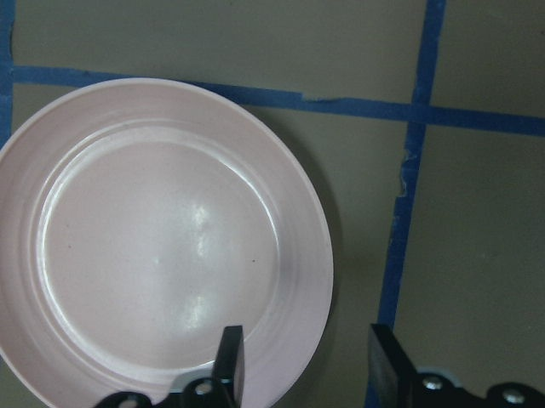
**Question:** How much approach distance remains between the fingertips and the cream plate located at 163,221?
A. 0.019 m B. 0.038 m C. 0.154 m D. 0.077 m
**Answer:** D

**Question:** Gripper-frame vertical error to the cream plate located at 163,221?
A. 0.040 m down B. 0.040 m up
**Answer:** B

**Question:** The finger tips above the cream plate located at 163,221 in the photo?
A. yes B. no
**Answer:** B

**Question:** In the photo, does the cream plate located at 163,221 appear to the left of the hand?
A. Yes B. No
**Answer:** A

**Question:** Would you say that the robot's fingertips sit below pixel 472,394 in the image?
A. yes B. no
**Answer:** B

